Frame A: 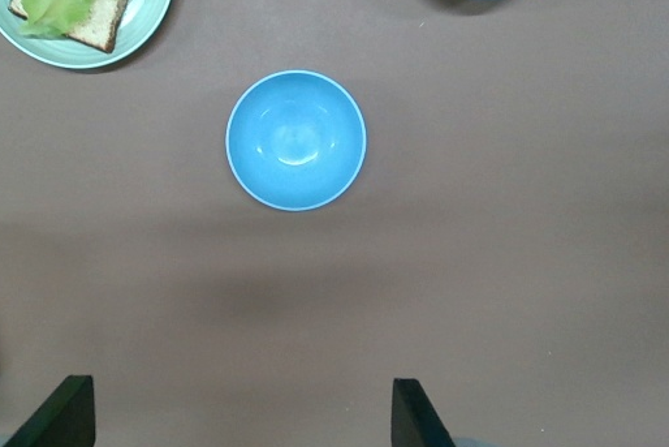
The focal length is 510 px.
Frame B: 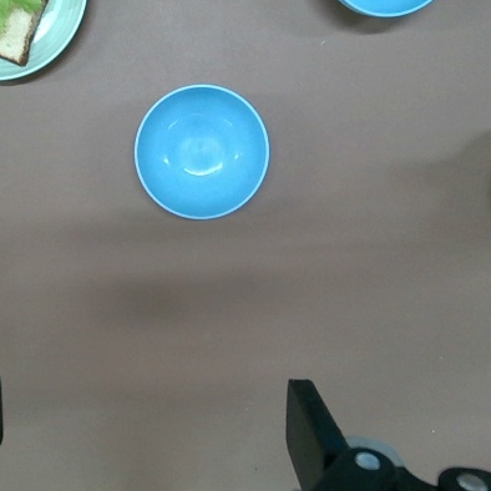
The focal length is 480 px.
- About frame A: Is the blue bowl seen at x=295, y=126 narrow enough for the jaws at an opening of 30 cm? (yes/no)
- yes
